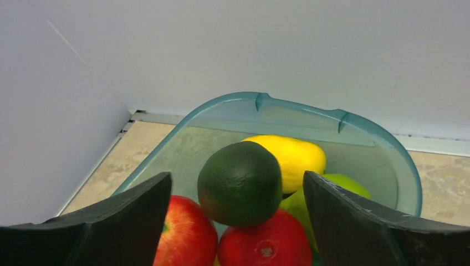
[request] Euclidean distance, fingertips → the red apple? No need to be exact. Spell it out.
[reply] fifty-seven millimetres
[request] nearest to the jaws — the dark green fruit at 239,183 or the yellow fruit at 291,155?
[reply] the dark green fruit
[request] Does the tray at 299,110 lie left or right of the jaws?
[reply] right
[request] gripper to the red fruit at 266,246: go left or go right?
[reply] right
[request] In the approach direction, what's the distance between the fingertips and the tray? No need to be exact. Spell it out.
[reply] one hundred sixteen millimetres
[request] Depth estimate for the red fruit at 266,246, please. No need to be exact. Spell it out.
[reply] one hundred sixty-six millimetres
